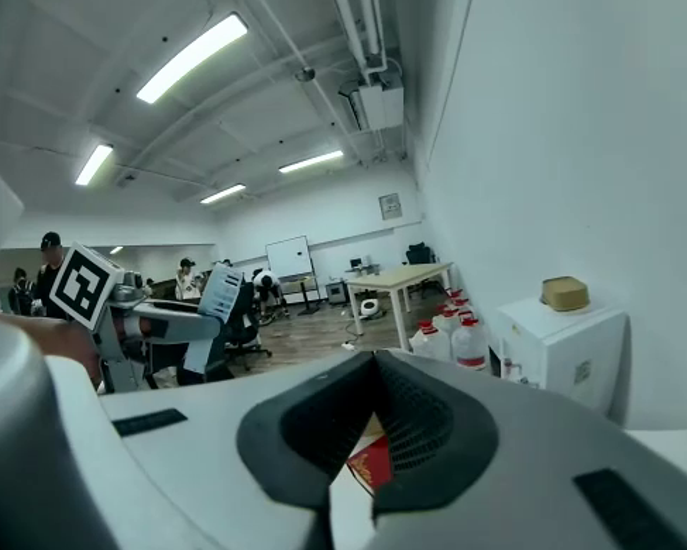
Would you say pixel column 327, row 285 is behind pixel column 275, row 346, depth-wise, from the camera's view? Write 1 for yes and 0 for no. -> 1
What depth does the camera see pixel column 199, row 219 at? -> ~5.32 metres
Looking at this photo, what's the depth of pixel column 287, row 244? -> ~5.41 metres
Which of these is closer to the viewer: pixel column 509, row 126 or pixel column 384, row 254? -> Pixel column 509, row 126
